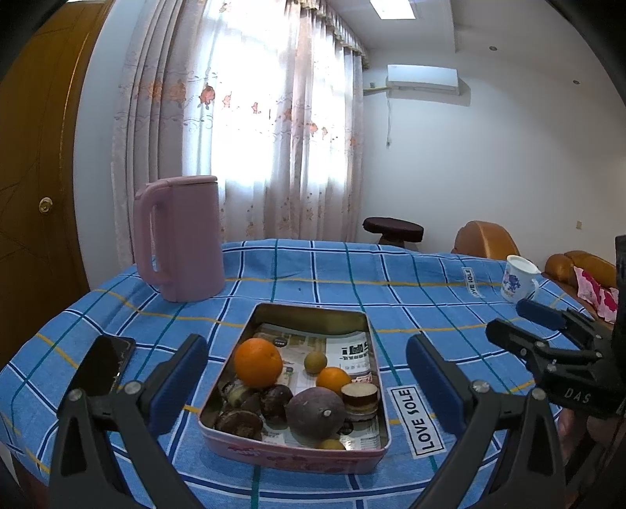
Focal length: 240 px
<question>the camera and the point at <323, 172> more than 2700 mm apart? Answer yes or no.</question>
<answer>No.</answer>
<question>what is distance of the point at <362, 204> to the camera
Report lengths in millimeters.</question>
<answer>~2668 mm.</answer>
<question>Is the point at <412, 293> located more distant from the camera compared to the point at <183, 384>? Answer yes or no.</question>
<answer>Yes.</answer>
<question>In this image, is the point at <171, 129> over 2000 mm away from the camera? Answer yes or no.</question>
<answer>No.</answer>
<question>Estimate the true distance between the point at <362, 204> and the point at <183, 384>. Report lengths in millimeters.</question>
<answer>~2797 mm.</answer>
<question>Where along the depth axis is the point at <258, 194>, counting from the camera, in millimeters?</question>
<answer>~1348 mm.</answer>
